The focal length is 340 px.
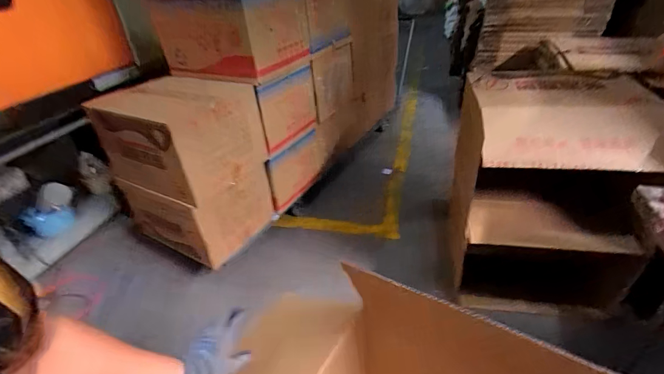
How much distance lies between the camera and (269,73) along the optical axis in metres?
1.52

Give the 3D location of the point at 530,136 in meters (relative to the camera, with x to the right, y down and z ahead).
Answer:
(0.661, -0.168, 1.126)

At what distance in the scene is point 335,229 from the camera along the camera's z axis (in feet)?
6.66

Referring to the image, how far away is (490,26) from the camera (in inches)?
97.97

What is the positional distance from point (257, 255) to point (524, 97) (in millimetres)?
1592

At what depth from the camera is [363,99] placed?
2.16 meters

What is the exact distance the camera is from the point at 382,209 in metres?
2.06

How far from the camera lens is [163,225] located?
1.63 m

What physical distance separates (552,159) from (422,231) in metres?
0.84

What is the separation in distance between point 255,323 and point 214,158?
33.74 inches

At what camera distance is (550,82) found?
1270 mm

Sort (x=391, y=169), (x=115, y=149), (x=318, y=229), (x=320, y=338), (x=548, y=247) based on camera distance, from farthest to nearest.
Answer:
(x=391, y=169) > (x=318, y=229) > (x=115, y=149) > (x=548, y=247) > (x=320, y=338)

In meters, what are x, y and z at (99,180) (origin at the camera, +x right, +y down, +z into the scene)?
(-1.677, -0.050, 2.441)

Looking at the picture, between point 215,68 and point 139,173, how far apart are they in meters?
0.60

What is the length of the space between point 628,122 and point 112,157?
1979 millimetres

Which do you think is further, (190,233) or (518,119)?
(190,233)

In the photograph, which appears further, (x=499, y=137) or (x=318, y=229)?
(x=318, y=229)

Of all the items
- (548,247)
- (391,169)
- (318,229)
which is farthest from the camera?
(391,169)

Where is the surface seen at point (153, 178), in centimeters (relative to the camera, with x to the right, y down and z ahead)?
(-76.0, -3.7, 144.0)

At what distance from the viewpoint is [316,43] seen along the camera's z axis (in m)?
1.44

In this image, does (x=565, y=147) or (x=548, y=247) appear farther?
(x=548, y=247)

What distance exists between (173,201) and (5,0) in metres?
1.24

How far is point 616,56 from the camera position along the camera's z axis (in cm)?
212.5
